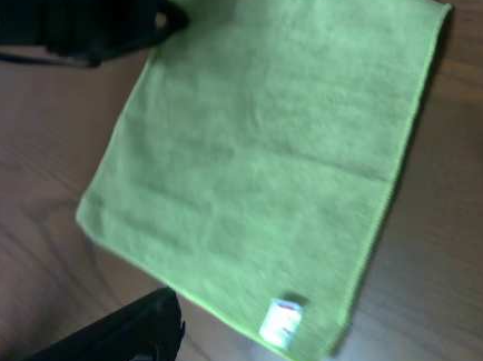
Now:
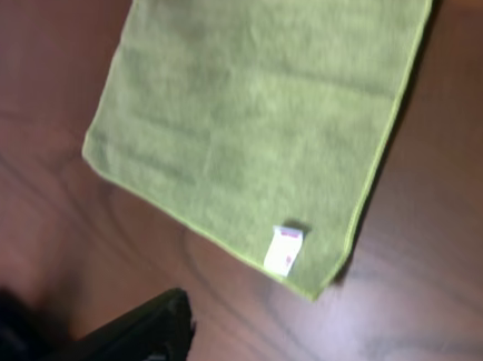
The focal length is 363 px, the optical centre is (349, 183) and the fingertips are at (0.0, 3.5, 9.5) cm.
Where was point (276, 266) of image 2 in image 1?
[272, 337]
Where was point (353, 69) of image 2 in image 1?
[350, 154]
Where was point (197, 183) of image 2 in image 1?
[195, 253]
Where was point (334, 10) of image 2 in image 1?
[333, 101]
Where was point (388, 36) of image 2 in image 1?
[381, 127]
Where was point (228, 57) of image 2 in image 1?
[232, 135]
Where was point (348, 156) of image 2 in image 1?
[345, 232]
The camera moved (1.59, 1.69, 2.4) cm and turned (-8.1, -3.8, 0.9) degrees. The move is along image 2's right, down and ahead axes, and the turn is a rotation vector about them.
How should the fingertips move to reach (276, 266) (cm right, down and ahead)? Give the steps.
Match in image 1: (272, 337)
Lens distortion: small
Without the rotation = (272, 337) rotated by (8.1, 3.8, -0.9) degrees = (302, 279)
Shift in x = 302 − 276 = 26 px
Pixels from centre = 302 − 349 = -47 px
Depth = (focal length × move right − pixels from centre × move ahead) / shift = (363 × 1.59 − (-47) × 2.4) / 26 = (577.17 − (-112.8)) / 26 = 689.97 / 26 = 26.5 cm
Right of the camera = (x − centre x) × depth / focal length = (276 − 349) × 26.5 / 363 = -5.3 cm
Down from the camera = (y − centre y) × depth / focal length = (266 − 183) × 26.5 / 363 = 6.1 cm
Offset = (right, down, depth) − fingertips = (-5.3, 6.1, 26.5) − (0.0, 3.5, 9.5) = (-5.3, 2.6, 17.0) cm
Would closing now pinch that exact spot? no
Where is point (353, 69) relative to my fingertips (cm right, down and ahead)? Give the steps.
Match in image 1: (350, 154)
Lens distortion: small
Without the rotation = (350, 154) rotated by (8.1, 3.8, -0.9) degrees = (374, 101)
Shift in y = 101 − 69 = 32 px
Pixels from centre = 101 − 183 = -82 px
Depth = (focal length × move down − pixels from centre × move ahead) / shift = (363 × 1.69 − (-82) × 2.4) / 32 = (613.47 − (-196.8)) / 32 = 810.27 / 32 = 25.3 cm
Right of the camera = (x − centre x) × depth / focal length = (353 − 349) × 25.3 / 363 = 0.3 cm
Down from the camera = (y − centre y) × depth / focal length = (69 − 183) × 25.3 / 363 = -7.9 cm
Offset = (right, down, depth) − fingertips = (0.3, -7.9, 25.3) − (0.0, 3.5, 9.5) = (0.3, -11.4, 15.8) cm
Would closing now pinch that exact spot? no
